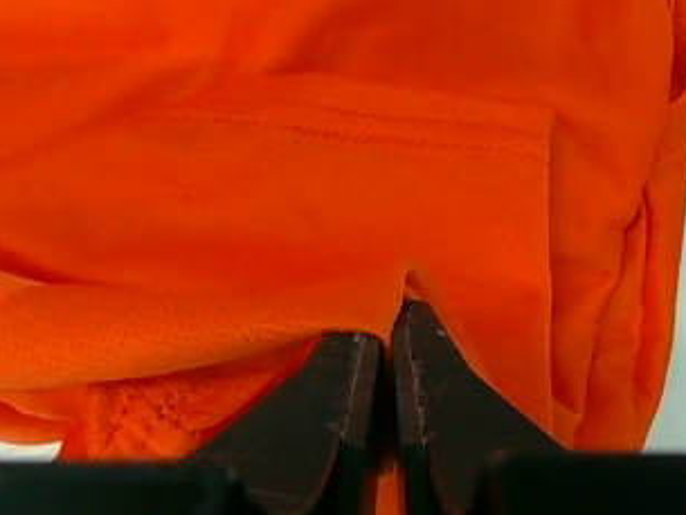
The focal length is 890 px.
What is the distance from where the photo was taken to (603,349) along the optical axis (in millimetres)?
241

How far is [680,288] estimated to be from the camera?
0.270 m

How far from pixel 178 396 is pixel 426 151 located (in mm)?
92

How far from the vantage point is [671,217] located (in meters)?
0.249

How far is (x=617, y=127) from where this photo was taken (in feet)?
0.800

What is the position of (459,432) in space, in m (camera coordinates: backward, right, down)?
(-0.087, 0.011, 0.017)

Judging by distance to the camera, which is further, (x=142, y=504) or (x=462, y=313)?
(x=462, y=313)

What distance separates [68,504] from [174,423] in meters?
0.153

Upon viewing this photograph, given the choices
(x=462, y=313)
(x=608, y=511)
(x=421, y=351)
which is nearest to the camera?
(x=608, y=511)

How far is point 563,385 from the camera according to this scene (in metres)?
0.235

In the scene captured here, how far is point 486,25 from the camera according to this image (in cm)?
24.3

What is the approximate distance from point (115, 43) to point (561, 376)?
0.145m

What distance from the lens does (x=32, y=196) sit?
0.220 m

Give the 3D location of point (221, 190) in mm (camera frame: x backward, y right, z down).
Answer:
(-223, -30, -17)

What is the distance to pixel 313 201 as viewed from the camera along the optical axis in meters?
0.224

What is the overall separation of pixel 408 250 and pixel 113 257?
2.82 inches

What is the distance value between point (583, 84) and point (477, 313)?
0.244ft

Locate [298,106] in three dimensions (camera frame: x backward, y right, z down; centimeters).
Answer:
(-22.9, -1.2, -3.9)

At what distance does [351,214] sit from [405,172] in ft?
0.062

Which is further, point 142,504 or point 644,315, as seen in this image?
point 644,315

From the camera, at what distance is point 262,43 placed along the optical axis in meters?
0.232

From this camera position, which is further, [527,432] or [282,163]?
[282,163]

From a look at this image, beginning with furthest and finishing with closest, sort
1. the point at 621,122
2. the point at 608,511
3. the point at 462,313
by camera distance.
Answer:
the point at 621,122 > the point at 462,313 > the point at 608,511
